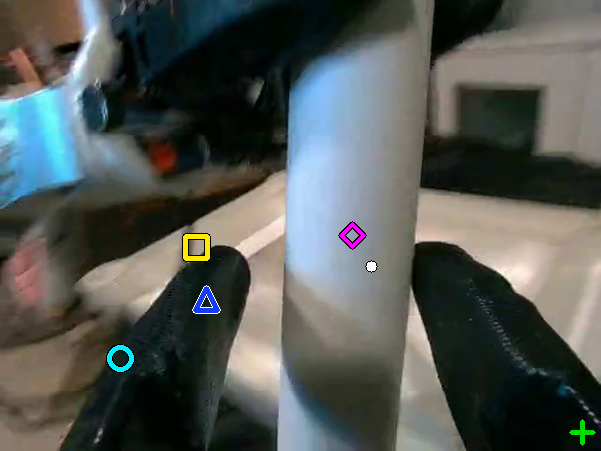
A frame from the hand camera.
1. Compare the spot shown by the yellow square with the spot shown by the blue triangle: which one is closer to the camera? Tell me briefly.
The spot shown by the blue triangle, it seems.
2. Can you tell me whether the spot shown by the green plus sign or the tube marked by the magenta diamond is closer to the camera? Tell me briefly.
Closer: the spot shown by the green plus sign
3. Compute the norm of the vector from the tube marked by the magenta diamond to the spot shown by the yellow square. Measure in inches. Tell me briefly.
Somewhere around 18.2 inches.
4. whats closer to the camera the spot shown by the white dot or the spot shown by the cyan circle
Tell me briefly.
Looks like the spot shown by the cyan circle.
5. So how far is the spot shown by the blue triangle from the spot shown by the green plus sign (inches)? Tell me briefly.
Estimated: 2.6 inches.
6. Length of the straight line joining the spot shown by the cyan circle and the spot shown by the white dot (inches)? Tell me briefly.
It comes to 2.1 inches.
